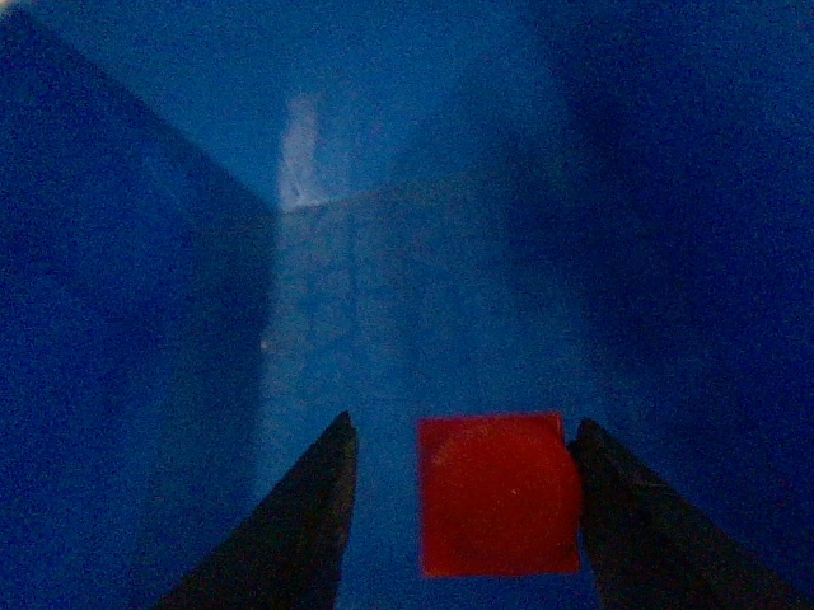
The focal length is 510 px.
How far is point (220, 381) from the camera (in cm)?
31.1
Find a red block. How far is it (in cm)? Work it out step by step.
Location: (499, 493)
Edges: (497, 414), (502, 576)
Size in pixels = sqrt((502 - 497)^2 + (576 - 414)^2) = 162 px
Actual size: about 2.7 cm
Distance from the camera = focal length * actual size / size in pixels = 510 * 2.7 / 162 = 8.5 cm
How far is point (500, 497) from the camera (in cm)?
8.5
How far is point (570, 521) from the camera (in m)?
0.088
